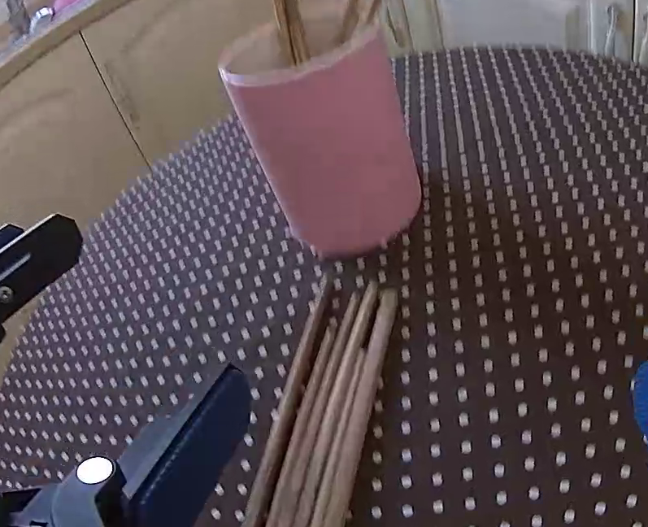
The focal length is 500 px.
Question: Depth comparison between point column 497, row 457 and the cup located at column 326, row 155: which is farther?
Answer: the cup located at column 326, row 155

Question: Taking depth into account, what's the distance between the cup located at column 326, row 155 and point column 515, row 58? Roughly is fine.
Answer: approx. 22 centimeters

Question: How far into the scene is point column 110, row 348, counting from the camera? Roughly is fine.
Answer: approx. 29 centimeters

Question: does the camera sit more than 51 centimeters from point column 515, row 58
Answer: no

